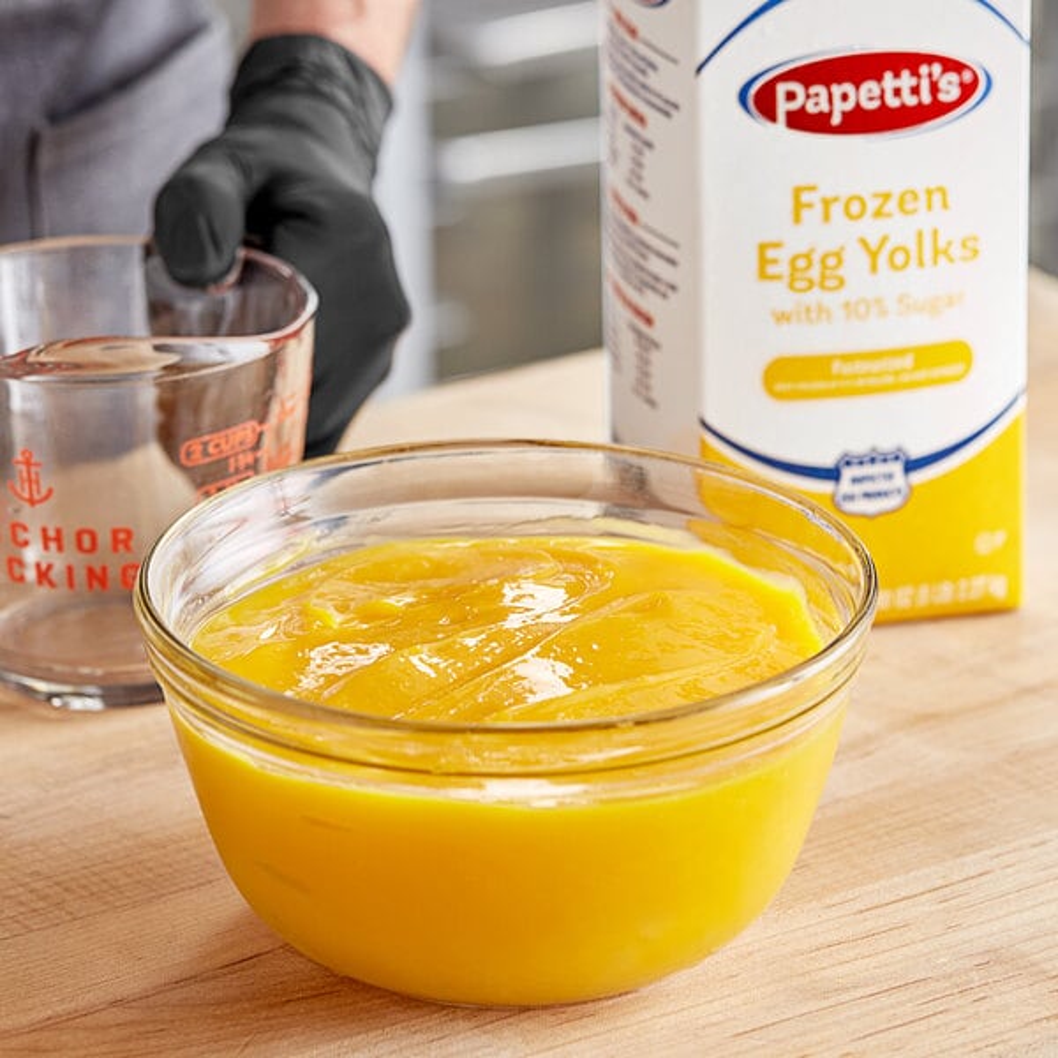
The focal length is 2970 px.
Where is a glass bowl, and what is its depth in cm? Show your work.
Pixel: (506, 796)
Edges: (173, 716), (829, 753)
Apparent span = √((829 - 173)² + (753 - 716)²) = 657 px
True span ≈ 14.2 cm
Distance from the camera = focal length · true span / apparent span = 2970 · 14.2 / 657 = 64.2 cm
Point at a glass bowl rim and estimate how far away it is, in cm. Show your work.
Pixel: (515, 729)
Edges: (134, 602), (875, 602)
Apparent span = 875 - 134 = 741 px
True span ≈ 16.1 cm
Distance from the camera = focal length · true span / apparent span = 2970 · 16.1 / 741 = 64.5 cm
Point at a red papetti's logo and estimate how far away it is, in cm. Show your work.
Pixel: (866, 92)
Edges: (739, 99), (990, 85)
Apparent span = √((990 - 739)² + (99 - 85)²) = 251 px
True span ≈ 6.9 cm
Distance from the camera = focal length · true span / apparent span = 2970 · 6.9 / 251 = 81.6 cm
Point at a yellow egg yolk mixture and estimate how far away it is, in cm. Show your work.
Pixel: (508, 833)
Edges: (191, 774), (836, 743)
Apparent span = √((836 - 191)² + (774 - 743)²) = 646 px
True span ≈ 14.1 cm
Distance from the camera = focal length · true span / apparent span = 2970 · 14.1 / 646 = 64.8 cm
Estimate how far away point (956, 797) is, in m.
0.766
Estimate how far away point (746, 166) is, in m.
0.824
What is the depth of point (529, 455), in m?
0.773
